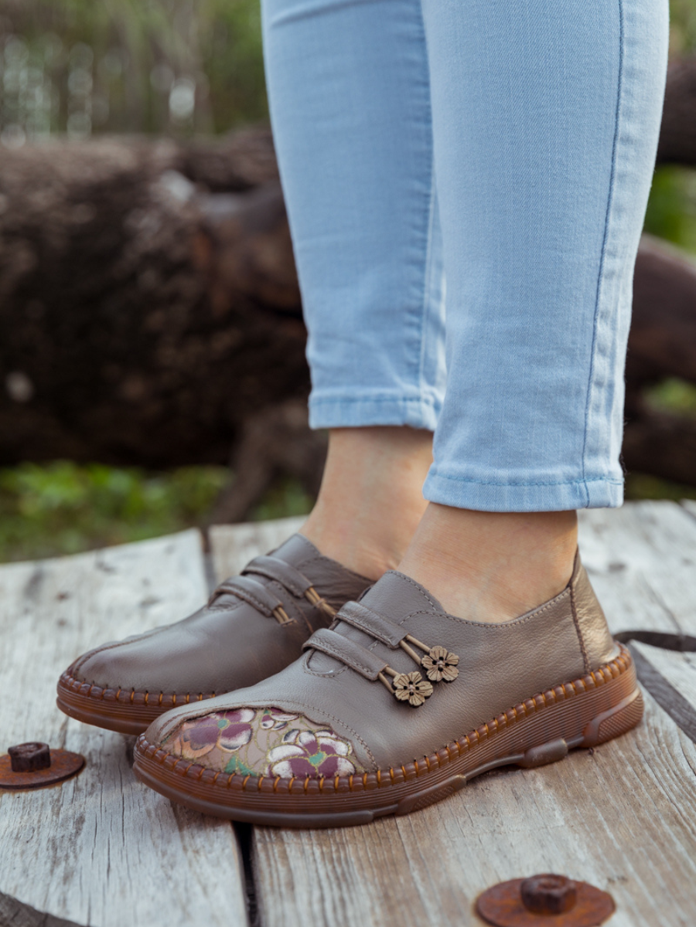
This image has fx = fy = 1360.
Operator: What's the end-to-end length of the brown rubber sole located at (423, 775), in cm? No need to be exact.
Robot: About 23 centimeters
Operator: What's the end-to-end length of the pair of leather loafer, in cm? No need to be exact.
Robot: About 28 centimeters
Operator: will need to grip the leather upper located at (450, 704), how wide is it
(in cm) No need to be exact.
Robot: About 9 centimeters
